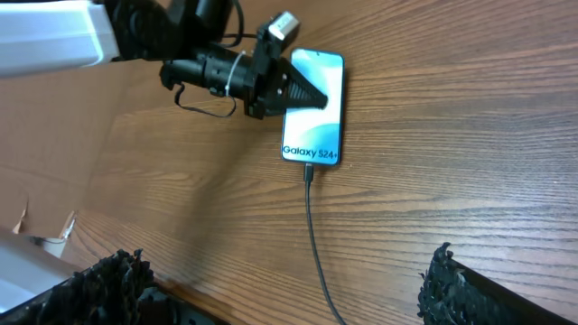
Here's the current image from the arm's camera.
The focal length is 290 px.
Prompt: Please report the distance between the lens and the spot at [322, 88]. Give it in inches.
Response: 14.9 inches

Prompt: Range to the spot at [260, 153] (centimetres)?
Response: 47.4 centimetres

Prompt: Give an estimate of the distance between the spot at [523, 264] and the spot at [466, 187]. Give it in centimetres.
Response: 7.9 centimetres

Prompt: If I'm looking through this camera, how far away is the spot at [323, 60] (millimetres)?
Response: 382 millimetres

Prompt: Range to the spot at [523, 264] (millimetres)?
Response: 248 millimetres

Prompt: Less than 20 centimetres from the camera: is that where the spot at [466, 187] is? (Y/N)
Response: N

